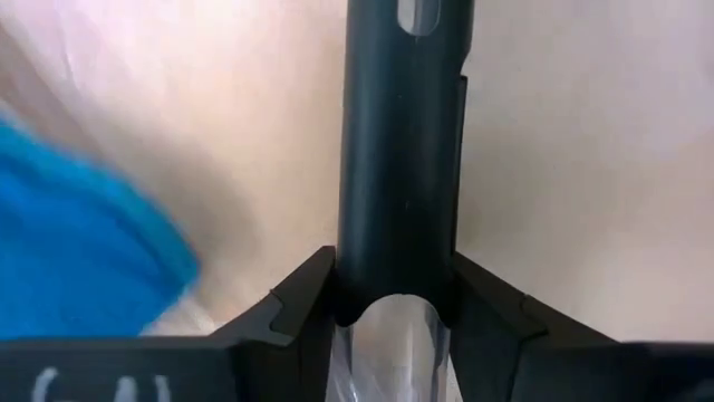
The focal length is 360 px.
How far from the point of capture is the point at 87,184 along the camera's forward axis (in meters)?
0.106

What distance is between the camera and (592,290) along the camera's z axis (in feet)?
0.422

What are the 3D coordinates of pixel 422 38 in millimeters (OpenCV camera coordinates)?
(13, -33, 73)

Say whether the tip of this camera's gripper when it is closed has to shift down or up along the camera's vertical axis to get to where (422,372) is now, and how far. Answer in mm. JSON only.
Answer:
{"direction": "down", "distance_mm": 21}

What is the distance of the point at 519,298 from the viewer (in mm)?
73

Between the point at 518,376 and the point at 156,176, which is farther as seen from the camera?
the point at 156,176

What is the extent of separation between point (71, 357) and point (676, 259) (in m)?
0.168

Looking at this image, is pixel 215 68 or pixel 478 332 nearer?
pixel 478 332

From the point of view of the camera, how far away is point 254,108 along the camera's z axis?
11.2cm

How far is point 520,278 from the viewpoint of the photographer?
12.7cm

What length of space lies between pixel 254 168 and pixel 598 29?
0.377 ft

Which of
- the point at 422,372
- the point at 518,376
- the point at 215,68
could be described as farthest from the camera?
the point at 215,68

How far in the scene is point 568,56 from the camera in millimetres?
111

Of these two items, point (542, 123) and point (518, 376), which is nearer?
point (518, 376)

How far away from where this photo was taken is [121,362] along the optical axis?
0.034m

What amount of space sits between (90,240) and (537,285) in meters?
0.144

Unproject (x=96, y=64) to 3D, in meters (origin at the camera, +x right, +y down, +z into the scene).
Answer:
(-0.079, -0.042, 0.108)

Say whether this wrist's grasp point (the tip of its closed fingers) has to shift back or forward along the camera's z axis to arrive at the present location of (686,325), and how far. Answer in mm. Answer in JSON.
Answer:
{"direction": "forward", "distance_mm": 23}

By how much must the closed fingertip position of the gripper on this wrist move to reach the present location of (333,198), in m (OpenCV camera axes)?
(-0.019, -0.021, 0.009)

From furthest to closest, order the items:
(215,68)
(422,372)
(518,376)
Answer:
(215,68), (422,372), (518,376)

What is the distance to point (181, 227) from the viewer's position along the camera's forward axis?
0.119 metres

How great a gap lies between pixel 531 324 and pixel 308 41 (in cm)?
9.5

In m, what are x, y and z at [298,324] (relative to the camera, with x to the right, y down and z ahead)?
(-0.011, 0.021, 0.062)

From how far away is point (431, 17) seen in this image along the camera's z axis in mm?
72

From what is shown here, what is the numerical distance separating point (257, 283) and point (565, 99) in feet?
0.386

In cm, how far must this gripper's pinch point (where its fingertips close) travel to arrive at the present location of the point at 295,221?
3.6

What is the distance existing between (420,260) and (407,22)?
1.97 inches
